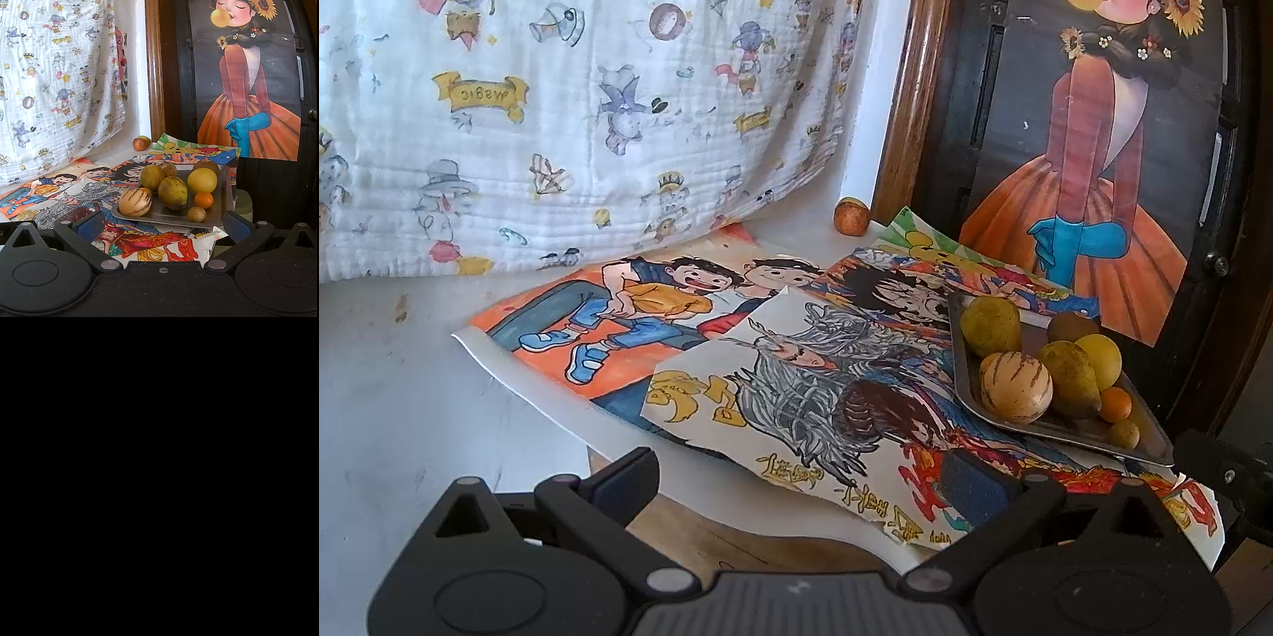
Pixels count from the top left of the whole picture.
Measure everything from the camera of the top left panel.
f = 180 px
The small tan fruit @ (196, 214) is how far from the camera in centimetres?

25.4

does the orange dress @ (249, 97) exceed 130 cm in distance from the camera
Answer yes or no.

no

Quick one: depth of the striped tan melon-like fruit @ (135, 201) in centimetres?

27.6

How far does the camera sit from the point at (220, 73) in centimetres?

87.0

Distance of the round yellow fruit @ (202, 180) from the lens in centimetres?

33.3

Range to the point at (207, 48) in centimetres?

85.8

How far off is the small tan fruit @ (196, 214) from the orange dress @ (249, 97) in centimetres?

82.4

